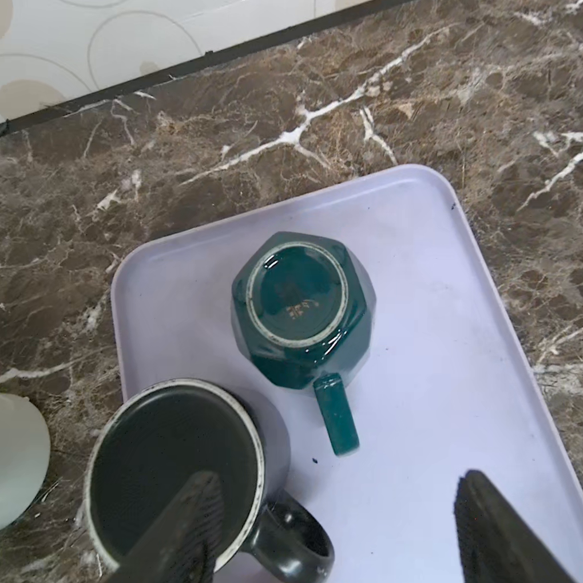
Would a line sliding down from the top of the photo reach the black mug near [186, 428] before the teal mug near [301, 290]?
[A] no
[B] yes
-> A
A point one quarter of the way from the black mug near [186, 428] toward the teal mug near [301, 290] lies on which side of the black mug near [186, 428], right or left?
[A] right
[B] left
-> A
One person says the black mug near [186, 428] is left of the teal mug near [301, 290] in the camera view; another says right. Which word did the correct person use: left or right?
[A] right
[B] left
-> B
Suppose the gripper picks items starting from the bottom of the frame and working up. Which of the black mug near [186, 428] or the teal mug near [301, 290] does it pick first?
[A] the teal mug
[B] the black mug
-> B
